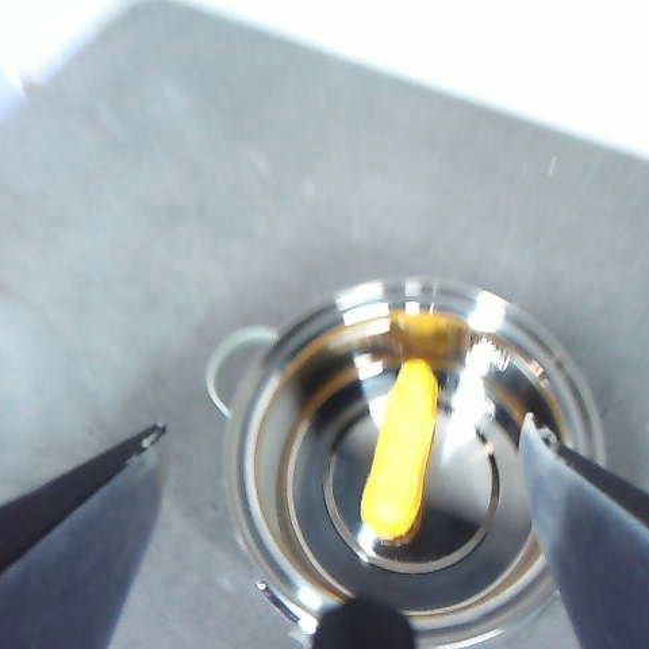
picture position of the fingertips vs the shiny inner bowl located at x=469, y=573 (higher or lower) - higher
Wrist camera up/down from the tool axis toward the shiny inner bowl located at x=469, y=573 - down
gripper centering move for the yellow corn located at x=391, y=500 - right by 3 cm, then down by 19 cm
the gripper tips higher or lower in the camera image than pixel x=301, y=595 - higher
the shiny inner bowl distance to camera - 44 cm
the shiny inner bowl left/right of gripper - right
